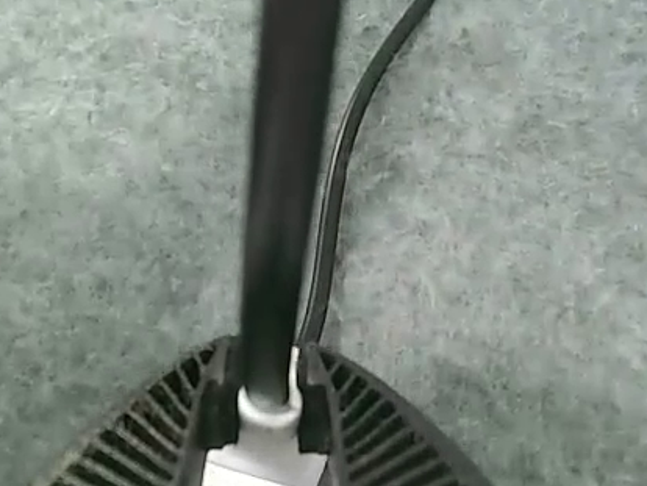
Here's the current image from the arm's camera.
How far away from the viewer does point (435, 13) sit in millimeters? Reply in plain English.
232 millimeters, roughly.
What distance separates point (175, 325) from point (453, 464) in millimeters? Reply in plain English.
They're about 122 millimeters apart.
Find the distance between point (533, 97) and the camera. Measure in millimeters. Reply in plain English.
That's 217 millimeters.
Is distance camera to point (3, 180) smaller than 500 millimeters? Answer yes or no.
Yes.
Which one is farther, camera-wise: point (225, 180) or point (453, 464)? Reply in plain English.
Point (225, 180) sits farther back.
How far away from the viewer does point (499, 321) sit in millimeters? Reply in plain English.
Close to 193 millimeters.
